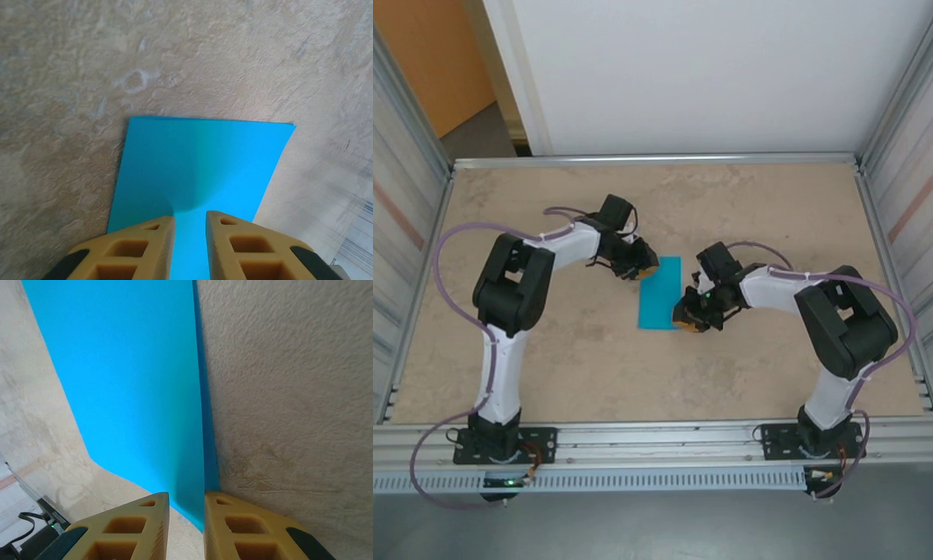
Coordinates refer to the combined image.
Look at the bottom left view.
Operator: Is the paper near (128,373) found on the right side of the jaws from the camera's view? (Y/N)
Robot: N.
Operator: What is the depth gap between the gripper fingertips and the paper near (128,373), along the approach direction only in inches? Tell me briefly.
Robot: About 0.8 inches.
